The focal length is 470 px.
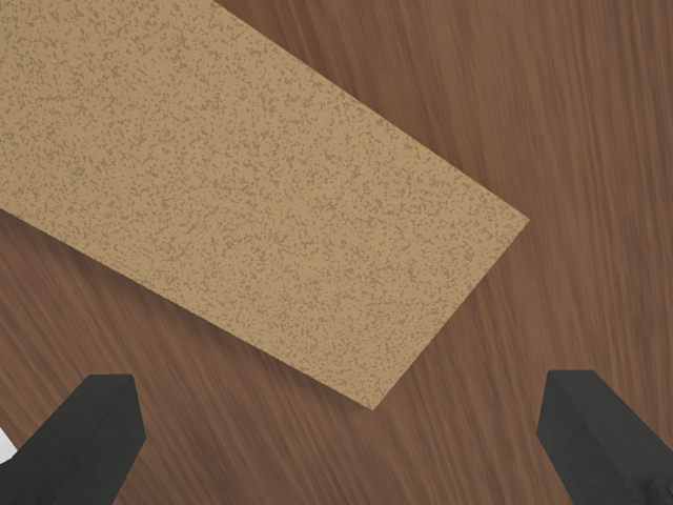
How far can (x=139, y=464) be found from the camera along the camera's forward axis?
246mm

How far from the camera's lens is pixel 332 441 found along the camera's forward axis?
241mm

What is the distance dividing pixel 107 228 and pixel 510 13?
16.8 cm

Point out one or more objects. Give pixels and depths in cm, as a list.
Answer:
- box (239,184): 16.8 cm

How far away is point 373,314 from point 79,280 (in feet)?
0.433

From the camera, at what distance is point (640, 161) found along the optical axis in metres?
0.191

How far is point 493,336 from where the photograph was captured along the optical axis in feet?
0.719

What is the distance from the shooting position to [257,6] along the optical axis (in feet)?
0.563

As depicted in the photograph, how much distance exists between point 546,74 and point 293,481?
227 millimetres

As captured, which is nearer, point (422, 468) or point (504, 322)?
point (504, 322)

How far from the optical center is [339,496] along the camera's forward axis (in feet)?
0.831

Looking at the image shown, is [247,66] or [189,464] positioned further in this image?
[189,464]

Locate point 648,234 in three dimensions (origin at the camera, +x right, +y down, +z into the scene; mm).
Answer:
(134, -8, 202)

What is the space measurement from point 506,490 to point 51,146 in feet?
0.875

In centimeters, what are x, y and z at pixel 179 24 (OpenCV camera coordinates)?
(-5.0, -7.3, 15.0)

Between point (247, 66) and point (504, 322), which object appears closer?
point (247, 66)

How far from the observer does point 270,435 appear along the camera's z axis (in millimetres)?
239

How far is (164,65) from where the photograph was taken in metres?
0.155
